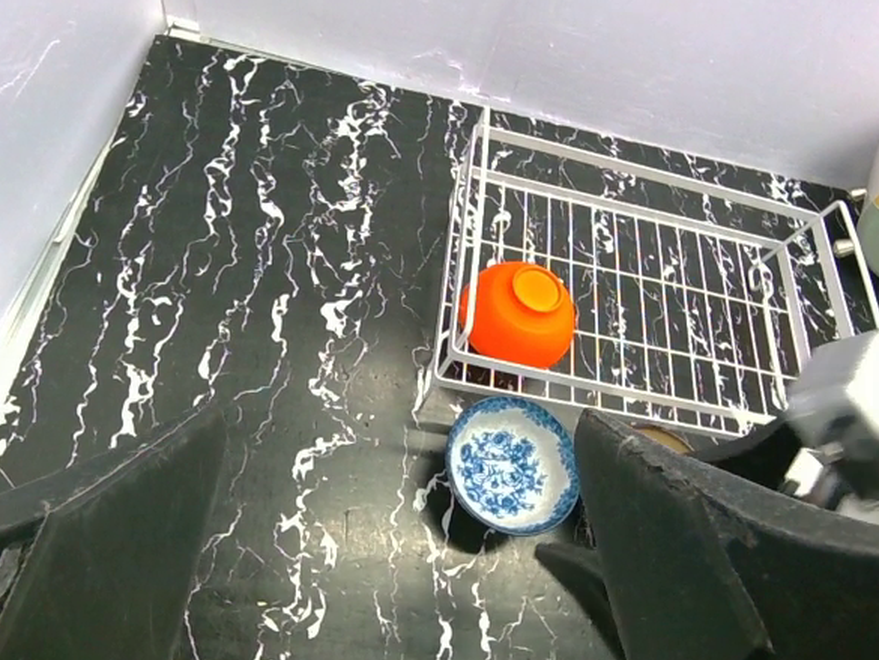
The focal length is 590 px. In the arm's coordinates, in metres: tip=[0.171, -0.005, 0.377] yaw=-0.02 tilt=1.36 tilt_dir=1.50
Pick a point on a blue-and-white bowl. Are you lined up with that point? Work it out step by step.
Blue-and-white bowl: at (511, 460)
Spot straight below the gripper: (299, 572)
Gap right in the image ≈ 0.181 m
Gap up in the image ≈ 0.101 m
Image right, in the arm's axes = (cos(yaw), sin(yaw)) = (cos(-0.02), sin(-0.02)) = (1.000, -0.020)
Image up, in the arm's axes = (-sin(yaw), cos(yaw)) = (0.020, 1.000)
Move = gap right × image right + gap up × image up = 0.181 × (1.000, -0.020) + 0.101 × (0.020, 1.000) = (0.183, 0.097) m
New position = tip + move = (0.171, -0.005) + (0.183, 0.097) = (0.354, 0.092) m
Length of the move = √(0.183² + 0.097²) = 0.207 m
Lined up (within 0.02 m)? 0.207 ≥ 0.02, so no
